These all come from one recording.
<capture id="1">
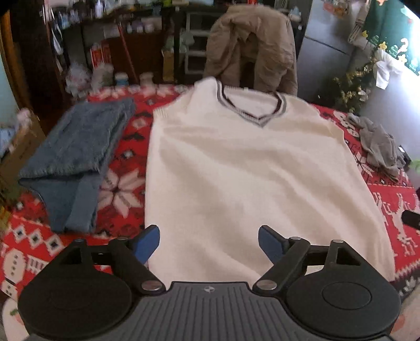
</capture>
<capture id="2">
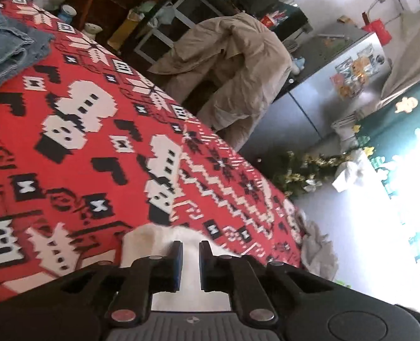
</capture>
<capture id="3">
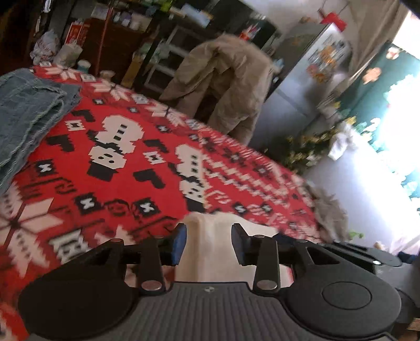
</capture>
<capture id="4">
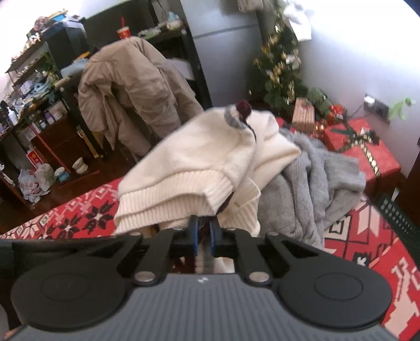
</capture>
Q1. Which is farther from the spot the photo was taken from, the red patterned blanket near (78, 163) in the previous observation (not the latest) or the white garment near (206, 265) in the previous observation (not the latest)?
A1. red patterned blanket

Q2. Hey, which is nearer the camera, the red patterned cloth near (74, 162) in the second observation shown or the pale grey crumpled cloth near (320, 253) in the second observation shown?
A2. red patterned cloth

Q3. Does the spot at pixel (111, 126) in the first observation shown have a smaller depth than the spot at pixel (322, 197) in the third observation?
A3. yes

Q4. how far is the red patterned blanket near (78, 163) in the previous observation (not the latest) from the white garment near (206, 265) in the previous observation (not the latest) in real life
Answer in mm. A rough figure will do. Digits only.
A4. 180

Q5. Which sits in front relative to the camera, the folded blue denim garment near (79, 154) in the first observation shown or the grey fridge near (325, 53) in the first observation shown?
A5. folded blue denim garment

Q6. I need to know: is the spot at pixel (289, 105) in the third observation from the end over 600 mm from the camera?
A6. yes

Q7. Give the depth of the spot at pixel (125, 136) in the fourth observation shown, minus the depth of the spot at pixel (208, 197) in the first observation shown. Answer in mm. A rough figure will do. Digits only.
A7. 633

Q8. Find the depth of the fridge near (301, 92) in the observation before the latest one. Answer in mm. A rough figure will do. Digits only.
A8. 1374

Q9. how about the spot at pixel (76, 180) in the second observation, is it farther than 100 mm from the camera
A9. yes

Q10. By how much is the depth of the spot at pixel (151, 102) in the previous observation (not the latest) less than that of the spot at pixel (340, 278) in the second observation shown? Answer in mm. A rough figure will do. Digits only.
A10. 689

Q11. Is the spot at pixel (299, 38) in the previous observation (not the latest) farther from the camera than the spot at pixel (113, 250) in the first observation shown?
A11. yes

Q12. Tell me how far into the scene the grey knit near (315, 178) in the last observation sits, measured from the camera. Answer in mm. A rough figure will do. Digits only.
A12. 164

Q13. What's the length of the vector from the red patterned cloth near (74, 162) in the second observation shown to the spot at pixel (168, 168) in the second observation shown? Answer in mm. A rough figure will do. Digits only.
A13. 127

